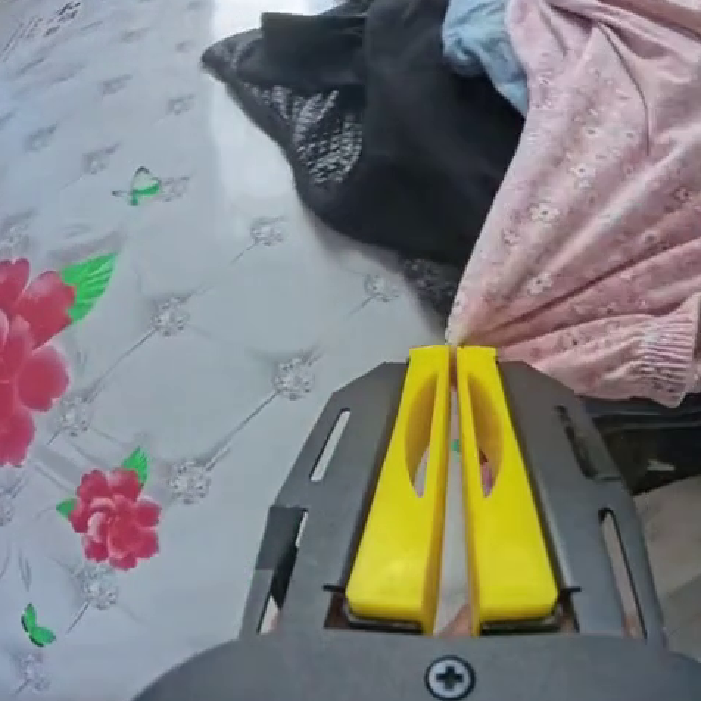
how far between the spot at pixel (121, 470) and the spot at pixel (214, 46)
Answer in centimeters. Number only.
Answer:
55.4
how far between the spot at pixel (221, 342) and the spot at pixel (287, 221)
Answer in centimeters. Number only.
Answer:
13.2
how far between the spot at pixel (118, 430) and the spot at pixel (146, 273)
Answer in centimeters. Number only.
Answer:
14.5
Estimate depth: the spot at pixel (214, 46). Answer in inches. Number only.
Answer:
19.4
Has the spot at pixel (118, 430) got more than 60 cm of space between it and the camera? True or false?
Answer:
false
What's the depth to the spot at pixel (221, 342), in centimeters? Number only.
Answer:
34.6
